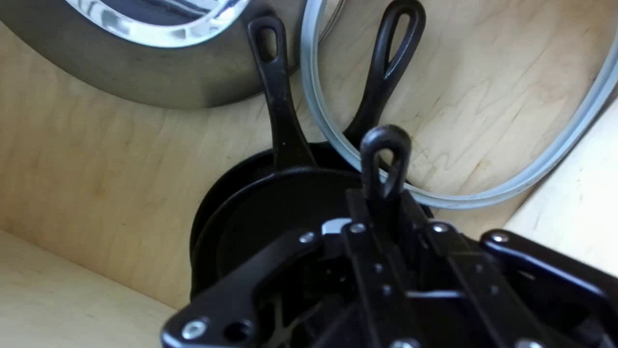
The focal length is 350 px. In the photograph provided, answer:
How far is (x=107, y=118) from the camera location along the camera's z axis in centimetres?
35.5

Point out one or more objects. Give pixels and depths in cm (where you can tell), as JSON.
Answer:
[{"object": "lid", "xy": [183, 79], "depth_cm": 30.3}, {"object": "black handle", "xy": [386, 140]}]

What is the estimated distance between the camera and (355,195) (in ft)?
0.52

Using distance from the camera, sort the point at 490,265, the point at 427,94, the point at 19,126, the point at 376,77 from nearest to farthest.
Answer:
the point at 490,265
the point at 376,77
the point at 427,94
the point at 19,126

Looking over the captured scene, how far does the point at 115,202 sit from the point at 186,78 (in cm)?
17.6

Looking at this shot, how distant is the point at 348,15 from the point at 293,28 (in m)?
0.06

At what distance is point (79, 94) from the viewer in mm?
349

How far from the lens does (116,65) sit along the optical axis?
0.28m

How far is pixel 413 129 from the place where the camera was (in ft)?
1.14

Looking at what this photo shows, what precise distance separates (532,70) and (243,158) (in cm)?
28.1

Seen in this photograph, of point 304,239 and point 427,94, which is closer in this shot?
point 304,239

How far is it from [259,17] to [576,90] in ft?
0.94

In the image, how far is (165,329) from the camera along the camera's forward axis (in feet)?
0.26

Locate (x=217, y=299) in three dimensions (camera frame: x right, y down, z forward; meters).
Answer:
(-0.024, 0.032, 0.091)

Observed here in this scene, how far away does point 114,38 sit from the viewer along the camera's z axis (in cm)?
26.3

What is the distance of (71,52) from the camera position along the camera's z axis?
278 millimetres

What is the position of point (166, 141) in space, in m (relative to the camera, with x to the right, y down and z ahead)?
(-0.147, -0.034, 0.358)

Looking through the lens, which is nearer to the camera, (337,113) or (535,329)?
(535,329)
